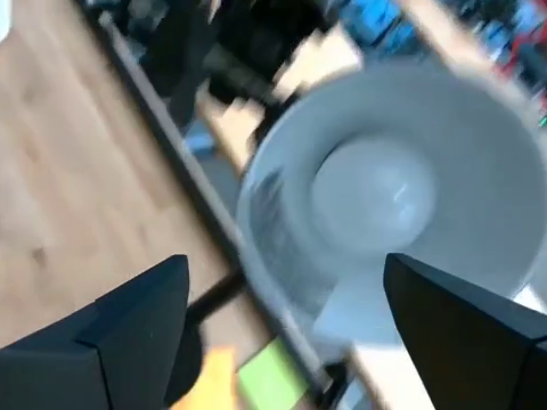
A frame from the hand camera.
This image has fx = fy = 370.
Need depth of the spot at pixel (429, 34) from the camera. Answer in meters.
1.941 m.
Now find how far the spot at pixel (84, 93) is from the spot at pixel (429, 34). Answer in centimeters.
193.0 cm.
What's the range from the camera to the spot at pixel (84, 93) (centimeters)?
50.7 cm.
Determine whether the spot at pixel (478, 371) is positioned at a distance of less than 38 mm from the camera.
No.
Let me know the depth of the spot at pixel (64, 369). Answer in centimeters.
4.7 cm.
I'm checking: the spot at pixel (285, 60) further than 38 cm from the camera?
No.
